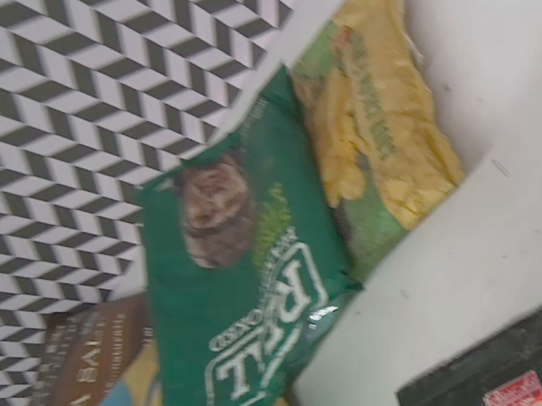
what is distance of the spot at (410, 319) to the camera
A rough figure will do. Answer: It's about 0.28 m away.
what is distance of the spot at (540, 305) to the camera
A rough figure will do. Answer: It's about 0.21 m away.
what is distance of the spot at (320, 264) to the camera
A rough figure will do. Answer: It's about 0.30 m away.
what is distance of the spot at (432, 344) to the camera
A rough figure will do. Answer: It's about 0.26 m away.
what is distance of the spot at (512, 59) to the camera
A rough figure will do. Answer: It's about 0.27 m away.
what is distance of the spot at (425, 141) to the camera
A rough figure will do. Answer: It's about 0.28 m away.
